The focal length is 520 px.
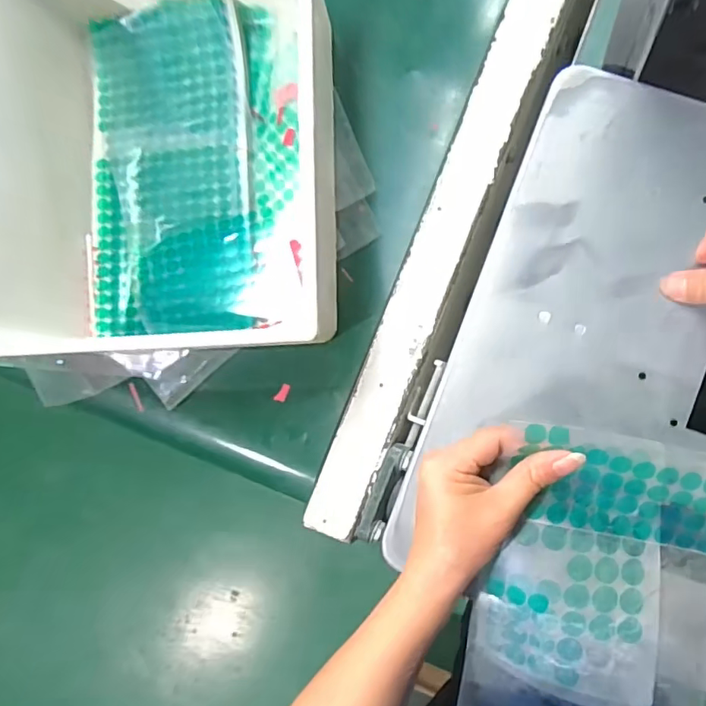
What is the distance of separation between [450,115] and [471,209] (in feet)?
0.30

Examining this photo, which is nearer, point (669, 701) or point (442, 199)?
point (669, 701)

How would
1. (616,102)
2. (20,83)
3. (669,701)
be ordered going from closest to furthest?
1. (669,701)
2. (616,102)
3. (20,83)

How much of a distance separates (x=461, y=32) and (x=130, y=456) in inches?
64.20

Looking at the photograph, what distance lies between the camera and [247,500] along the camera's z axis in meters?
1.98

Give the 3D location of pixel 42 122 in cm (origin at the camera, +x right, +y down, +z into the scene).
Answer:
(-25.2, -19.0, 54.0)

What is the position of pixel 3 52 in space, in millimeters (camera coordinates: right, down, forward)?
(-266, -233, 520)

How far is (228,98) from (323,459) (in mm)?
341

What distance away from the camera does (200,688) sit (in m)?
1.24

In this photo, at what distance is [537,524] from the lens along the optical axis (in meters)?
0.27

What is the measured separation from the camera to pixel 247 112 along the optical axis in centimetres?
54.1

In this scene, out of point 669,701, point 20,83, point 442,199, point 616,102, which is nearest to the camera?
point 669,701

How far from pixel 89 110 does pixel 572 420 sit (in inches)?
20.80

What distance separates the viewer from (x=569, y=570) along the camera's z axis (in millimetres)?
261

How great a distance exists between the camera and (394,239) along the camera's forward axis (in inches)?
19.29

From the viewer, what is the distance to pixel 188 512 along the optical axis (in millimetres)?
1957

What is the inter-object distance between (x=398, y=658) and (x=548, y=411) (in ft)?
0.55

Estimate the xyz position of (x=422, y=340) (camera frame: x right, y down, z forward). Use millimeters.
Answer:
(65, -9, 464)

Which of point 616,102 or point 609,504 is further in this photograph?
point 616,102

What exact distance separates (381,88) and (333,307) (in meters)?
0.20

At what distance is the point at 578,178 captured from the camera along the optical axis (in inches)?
13.04

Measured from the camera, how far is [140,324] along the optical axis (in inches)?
20.34
